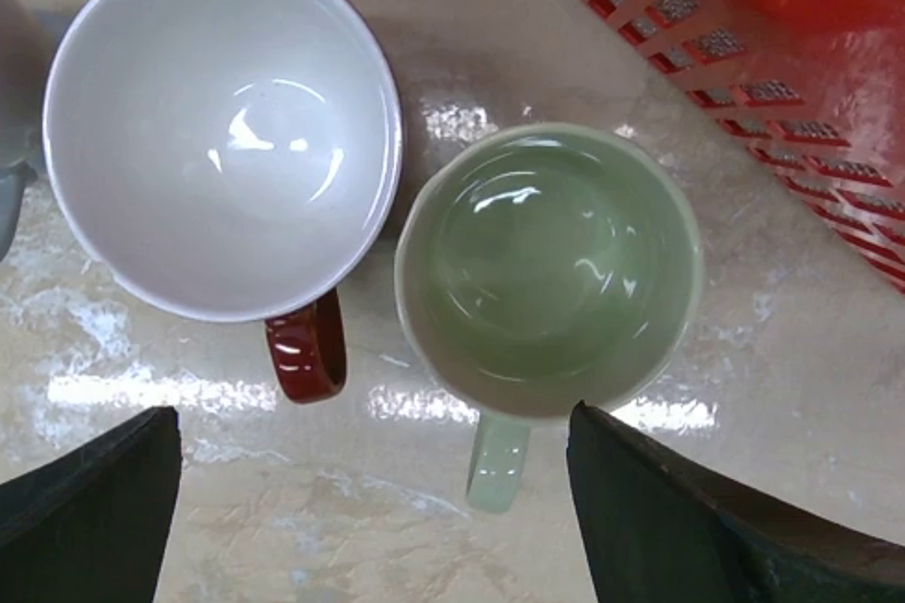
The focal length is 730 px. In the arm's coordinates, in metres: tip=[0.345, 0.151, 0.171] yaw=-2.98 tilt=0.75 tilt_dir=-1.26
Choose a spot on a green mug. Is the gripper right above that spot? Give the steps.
Green mug: at (546, 269)
Spot straight below the gripper: (406, 363)
Gap right in the picture ~ 0.046 m
Gap up in the picture ~ 0.024 m
Picture right, in the arm's axes = (cos(yaw), sin(yaw)) = (cos(-2.98), sin(-2.98)) = (-0.987, -0.161)
Picture up, in the arm's axes = (-sin(yaw), cos(yaw)) = (0.161, -0.987)
Move = gap right * picture right + gap up * picture up = 0.046 * (-0.987, -0.161) + 0.024 * (0.161, -0.987) = (-0.042, -0.031) m
Goal = tip + move = (0.345, 0.151) + (-0.042, -0.031) = (0.303, 0.120) m
Distance to move = sqrt((-0.042)**2 + (-0.031)**2) = 0.052 m
Lined up (within 0.02 m)? 0.052 >= 0.02, so no
